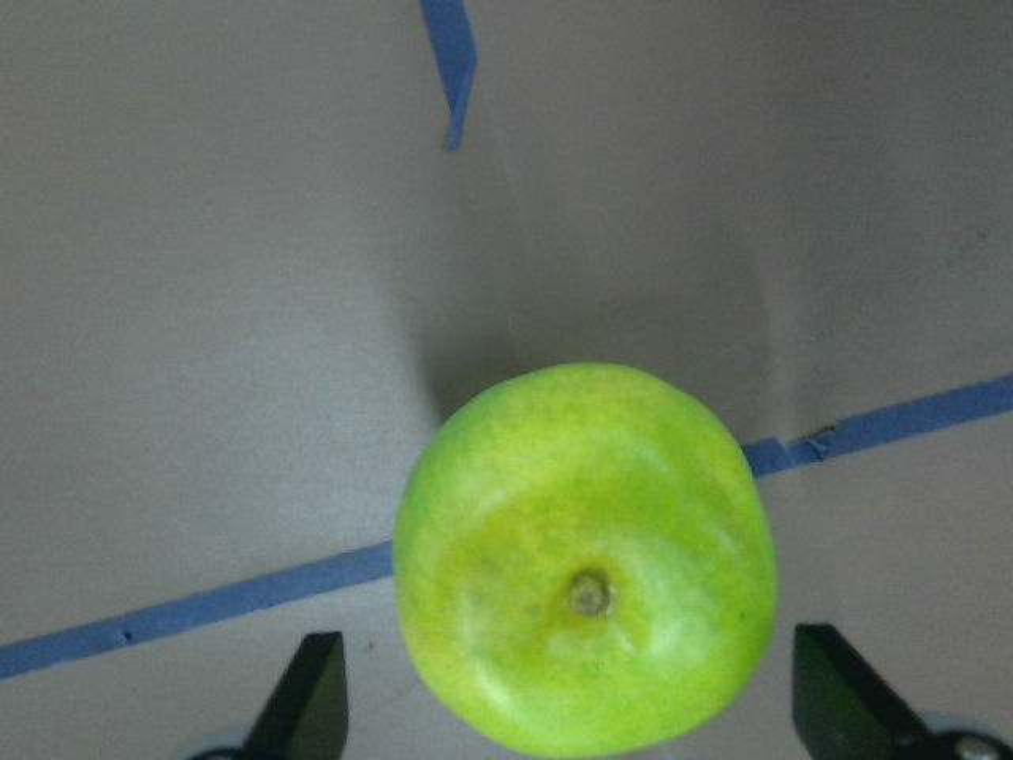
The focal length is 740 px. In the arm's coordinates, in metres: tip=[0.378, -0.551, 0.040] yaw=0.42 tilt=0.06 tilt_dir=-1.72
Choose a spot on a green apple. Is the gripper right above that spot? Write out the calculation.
Green apple: at (586, 573)
Spot straight below the gripper: (563, 645)
Offset right in the image ≈ 0.003 m
Offset up in the image ≈ 0.025 m
Image right, in the arm's axes = (cos(yaw), sin(yaw)) = (cos(0.42), sin(0.42)) = (0.913, 0.408)
Image up, in the arm's axes = (-sin(yaw), cos(yaw)) = (-0.408, 0.913)
Move = offset right * image right + offset up * image up = 0.003 * (0.913, 0.408) + 0.025 * (-0.408, 0.913) = (-0.007, 0.024) m
New position = tip + move = (0.378, -0.551) + (-0.007, 0.024) = (0.371, -0.527) m
Distance to move = sqrt((-0.007)^2 + 0.024^2) = 0.025 m
Lined up (within 0.02 m)? 0.025 >= 0.02, so no
